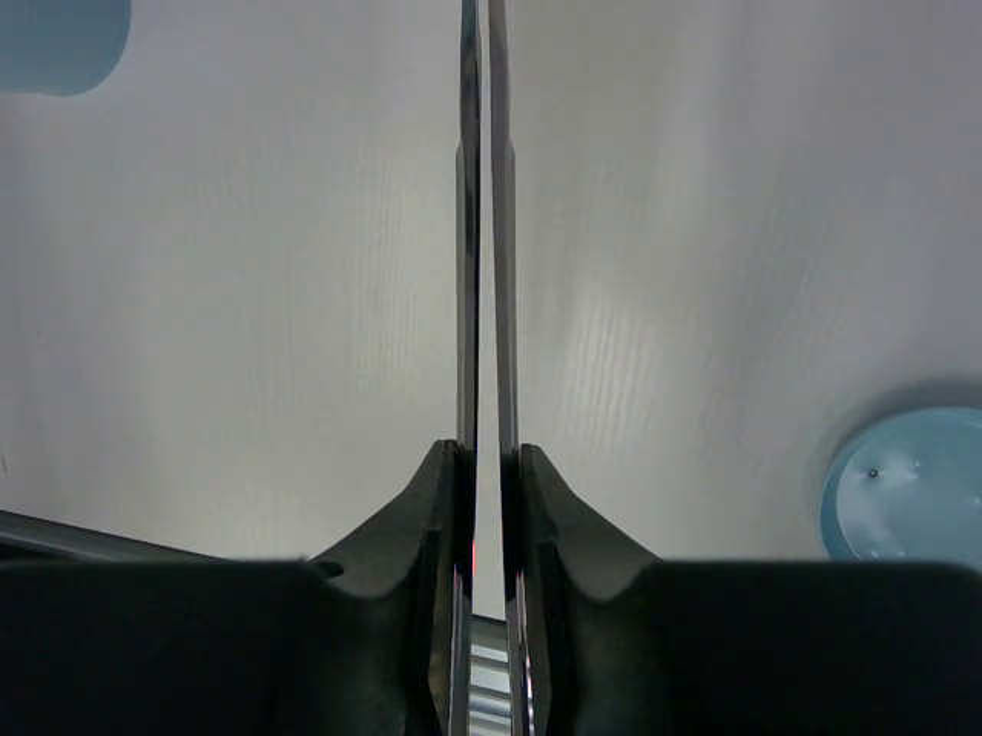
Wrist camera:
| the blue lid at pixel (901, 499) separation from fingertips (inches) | 10.6 |
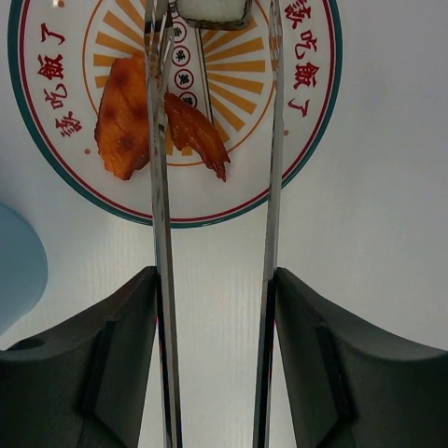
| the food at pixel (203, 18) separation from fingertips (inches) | 5.9 |
